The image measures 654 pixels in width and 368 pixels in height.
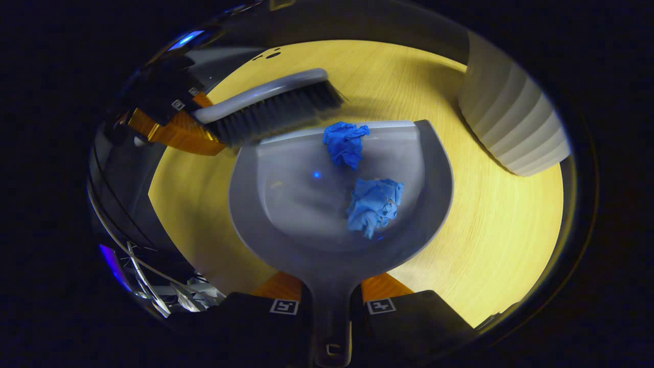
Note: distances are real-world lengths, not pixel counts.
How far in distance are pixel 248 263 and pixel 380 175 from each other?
0.191 m

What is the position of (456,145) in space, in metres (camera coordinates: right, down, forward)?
(0.155, -0.058, 0.145)

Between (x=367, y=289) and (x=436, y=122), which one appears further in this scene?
(x=436, y=122)

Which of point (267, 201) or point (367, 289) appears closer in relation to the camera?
point (367, 289)

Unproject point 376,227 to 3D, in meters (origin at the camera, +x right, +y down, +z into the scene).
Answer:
(0.044, 0.040, 0.138)

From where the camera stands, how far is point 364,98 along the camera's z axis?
7.60 inches

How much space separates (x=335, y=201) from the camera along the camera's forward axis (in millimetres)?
155

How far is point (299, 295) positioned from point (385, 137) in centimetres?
17.4

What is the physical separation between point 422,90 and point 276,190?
271 mm

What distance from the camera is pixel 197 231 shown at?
0.634ft

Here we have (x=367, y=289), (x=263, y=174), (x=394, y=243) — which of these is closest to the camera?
(x=367, y=289)

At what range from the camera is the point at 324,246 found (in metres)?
0.144

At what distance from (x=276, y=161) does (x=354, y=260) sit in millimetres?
143

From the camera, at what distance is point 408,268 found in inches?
4.96

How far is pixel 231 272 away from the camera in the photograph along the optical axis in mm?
163

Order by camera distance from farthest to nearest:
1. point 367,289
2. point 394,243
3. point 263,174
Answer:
point 263,174 > point 394,243 > point 367,289

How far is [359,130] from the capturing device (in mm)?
153

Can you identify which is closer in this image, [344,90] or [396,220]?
[396,220]

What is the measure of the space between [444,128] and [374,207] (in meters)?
0.151

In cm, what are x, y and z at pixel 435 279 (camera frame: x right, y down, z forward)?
(10.8, 10.5, 11.3)

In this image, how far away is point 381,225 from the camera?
138mm

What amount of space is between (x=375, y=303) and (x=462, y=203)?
0.465 ft

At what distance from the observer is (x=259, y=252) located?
0.113 m
